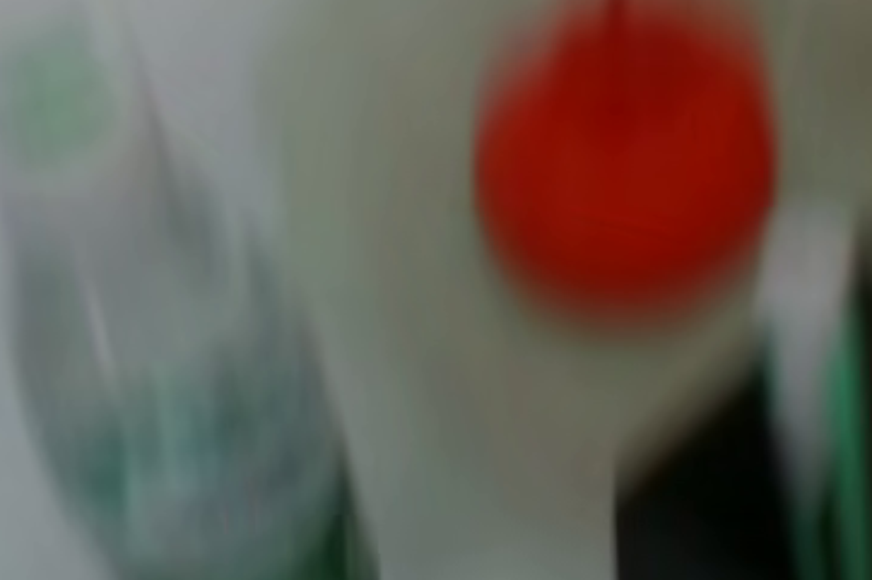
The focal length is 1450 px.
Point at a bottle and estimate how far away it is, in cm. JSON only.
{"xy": [198, 475], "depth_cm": 27.7}
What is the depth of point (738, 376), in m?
0.268
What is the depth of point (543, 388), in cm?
40.7
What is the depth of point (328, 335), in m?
0.429
